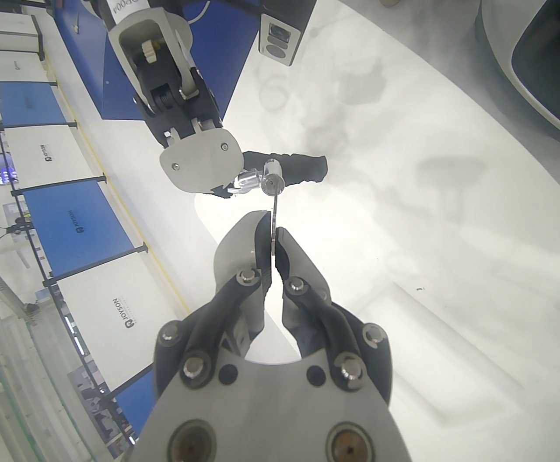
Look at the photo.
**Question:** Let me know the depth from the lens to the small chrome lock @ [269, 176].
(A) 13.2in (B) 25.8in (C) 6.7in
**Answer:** (C) 6.7in

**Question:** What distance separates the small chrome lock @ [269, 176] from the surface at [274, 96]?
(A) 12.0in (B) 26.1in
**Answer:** (A) 12.0in

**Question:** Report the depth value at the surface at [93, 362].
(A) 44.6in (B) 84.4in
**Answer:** (B) 84.4in

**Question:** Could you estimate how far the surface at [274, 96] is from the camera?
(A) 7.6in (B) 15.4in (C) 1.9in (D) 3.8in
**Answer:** (B) 15.4in

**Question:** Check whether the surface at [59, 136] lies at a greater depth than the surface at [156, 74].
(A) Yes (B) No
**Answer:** (A) Yes

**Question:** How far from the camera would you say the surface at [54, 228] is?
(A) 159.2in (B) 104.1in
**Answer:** (B) 104.1in

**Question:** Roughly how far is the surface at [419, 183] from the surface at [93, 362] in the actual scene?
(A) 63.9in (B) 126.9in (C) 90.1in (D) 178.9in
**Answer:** (B) 126.9in

